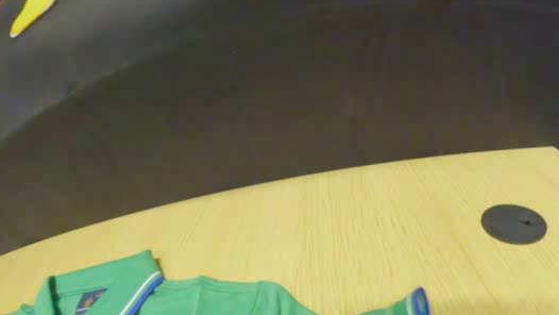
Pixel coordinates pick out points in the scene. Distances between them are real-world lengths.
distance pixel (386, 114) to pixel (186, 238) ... 23.4 cm
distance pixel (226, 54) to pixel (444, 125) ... 22.6 cm
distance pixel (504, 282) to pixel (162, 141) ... 34.3 cm
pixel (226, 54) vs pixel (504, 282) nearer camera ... pixel (504, 282)
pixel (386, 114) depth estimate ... 31.8 cm
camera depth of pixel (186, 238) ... 31.8 cm
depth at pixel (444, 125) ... 31.8 cm
